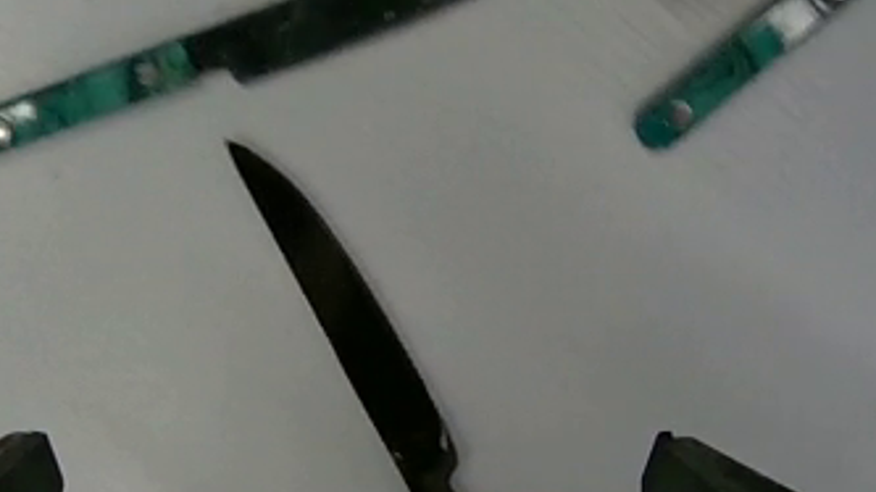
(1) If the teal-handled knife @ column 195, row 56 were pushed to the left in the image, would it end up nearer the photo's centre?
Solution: no
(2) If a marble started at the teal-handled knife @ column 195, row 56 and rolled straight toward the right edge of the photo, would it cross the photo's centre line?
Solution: yes
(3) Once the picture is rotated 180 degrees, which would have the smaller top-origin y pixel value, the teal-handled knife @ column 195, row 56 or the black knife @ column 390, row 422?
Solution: the black knife
